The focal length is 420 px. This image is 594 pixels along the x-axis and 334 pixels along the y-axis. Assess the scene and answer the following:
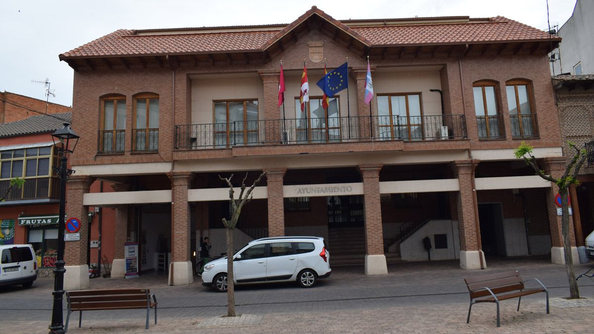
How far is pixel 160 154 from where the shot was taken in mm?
16234

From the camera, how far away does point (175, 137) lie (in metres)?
16.3

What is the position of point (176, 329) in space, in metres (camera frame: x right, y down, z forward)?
(-2.44, 3.31, 8.57)

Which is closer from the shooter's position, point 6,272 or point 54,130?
point 6,272

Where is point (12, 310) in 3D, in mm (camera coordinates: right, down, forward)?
(-8251, 4158, 12188)

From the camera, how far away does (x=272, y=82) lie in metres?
16.7

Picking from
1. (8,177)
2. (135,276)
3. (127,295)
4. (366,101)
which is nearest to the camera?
(127,295)

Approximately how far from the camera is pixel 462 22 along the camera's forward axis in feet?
63.9

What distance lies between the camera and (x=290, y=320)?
881 centimetres

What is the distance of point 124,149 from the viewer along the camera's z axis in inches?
648

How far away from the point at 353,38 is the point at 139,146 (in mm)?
9414

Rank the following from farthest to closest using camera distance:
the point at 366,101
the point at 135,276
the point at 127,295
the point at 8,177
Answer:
the point at 8,177, the point at 135,276, the point at 366,101, the point at 127,295

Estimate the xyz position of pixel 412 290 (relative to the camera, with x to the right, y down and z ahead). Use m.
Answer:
(3.30, 3.52, 12.02)

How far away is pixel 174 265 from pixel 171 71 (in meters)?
7.57

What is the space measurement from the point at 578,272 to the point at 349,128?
919cm

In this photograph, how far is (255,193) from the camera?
1612cm

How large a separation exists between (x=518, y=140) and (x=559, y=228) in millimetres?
3664

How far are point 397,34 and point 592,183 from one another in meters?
11.0

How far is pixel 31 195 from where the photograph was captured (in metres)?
21.0

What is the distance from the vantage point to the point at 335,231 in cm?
2067

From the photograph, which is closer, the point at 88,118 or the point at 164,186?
the point at 88,118

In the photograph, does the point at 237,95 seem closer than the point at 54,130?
Yes

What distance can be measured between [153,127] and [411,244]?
12399mm
